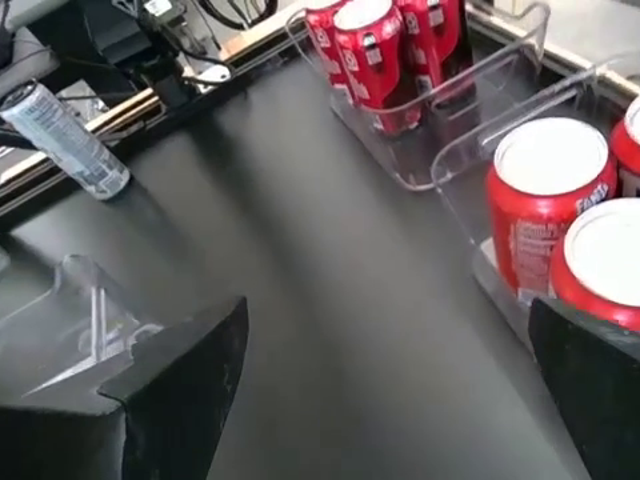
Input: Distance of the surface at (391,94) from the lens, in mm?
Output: About 422 millimeters.
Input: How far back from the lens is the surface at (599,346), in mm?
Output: About 76 millimeters.
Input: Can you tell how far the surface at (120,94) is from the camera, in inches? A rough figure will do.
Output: About 38 inches.
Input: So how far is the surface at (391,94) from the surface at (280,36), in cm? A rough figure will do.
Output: About 36 centimeters.
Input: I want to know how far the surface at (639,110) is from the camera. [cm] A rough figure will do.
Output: About 21 centimeters.
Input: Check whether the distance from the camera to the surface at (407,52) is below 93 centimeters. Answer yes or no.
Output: Yes.
